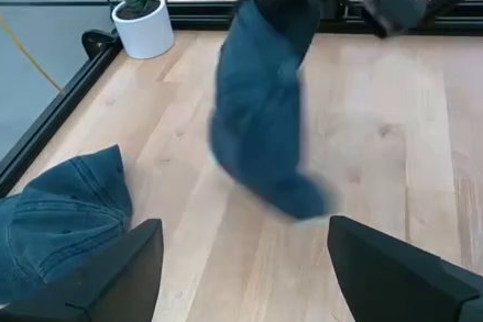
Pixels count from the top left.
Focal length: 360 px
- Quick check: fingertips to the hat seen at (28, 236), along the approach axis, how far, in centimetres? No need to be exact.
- 21 centimetres.
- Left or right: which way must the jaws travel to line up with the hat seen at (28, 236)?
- Left.
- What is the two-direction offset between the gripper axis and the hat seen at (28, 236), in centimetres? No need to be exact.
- Left 19 centimetres, then down 13 centimetres.
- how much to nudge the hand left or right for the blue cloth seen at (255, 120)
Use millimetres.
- Right 24 millimetres.
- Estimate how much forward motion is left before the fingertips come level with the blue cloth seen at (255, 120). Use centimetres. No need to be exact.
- 16 centimetres.
